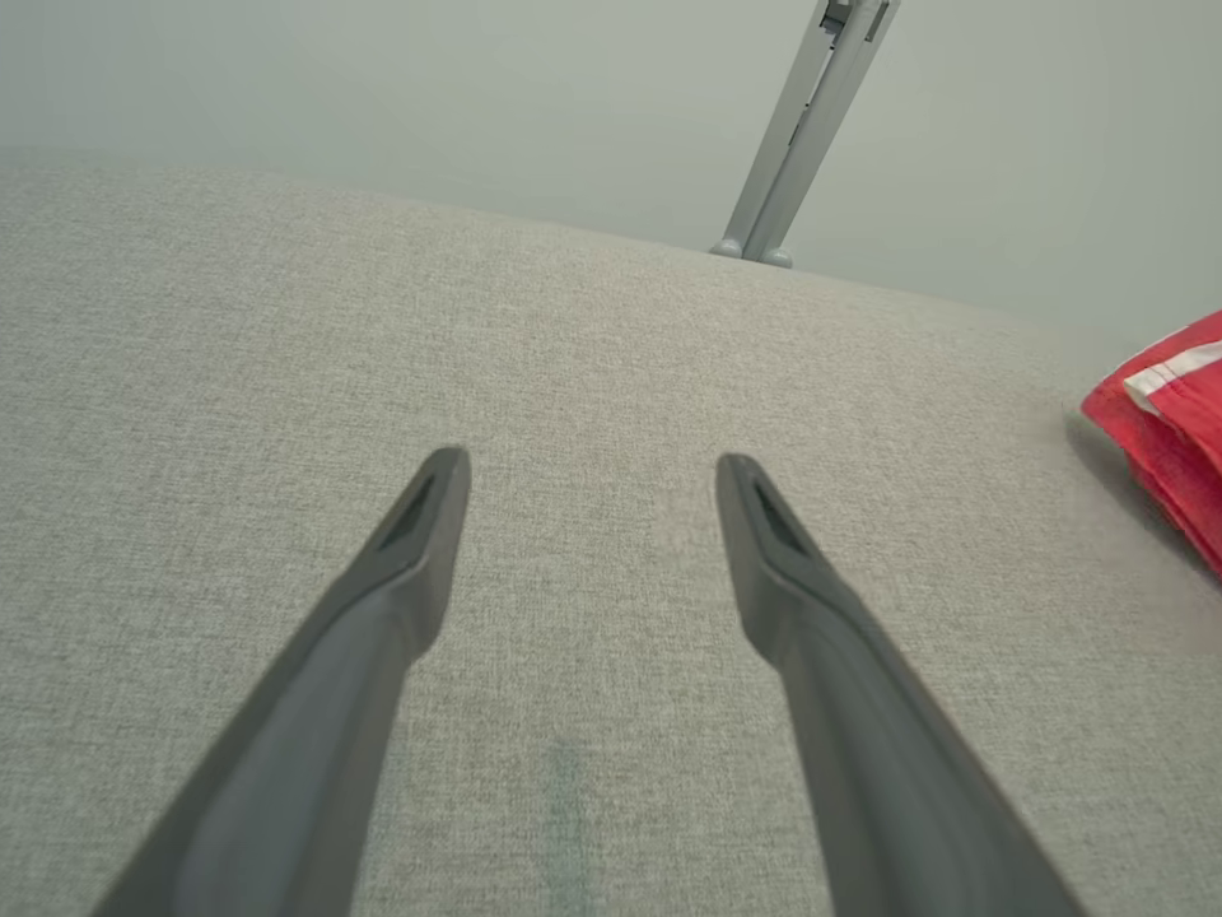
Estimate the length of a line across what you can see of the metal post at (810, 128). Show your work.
True span ≈ 6.9 cm
Edge pixels: (772, 113), (834, 138)
Span in pixels = √((834 - 772)² + (138 - 113)²) = 67 px
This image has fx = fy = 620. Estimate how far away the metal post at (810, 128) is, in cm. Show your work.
Depth = focal length × true span / span in pixels = 620 × 6.9 / 67 = 63.9 cm
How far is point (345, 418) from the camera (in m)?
0.219
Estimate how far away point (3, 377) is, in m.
0.203
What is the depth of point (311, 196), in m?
0.337
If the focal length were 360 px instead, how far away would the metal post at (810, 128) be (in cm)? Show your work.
Depth = focal length × true span / span in pixels = 360 × 6.9 / 67 = 37.1 cm
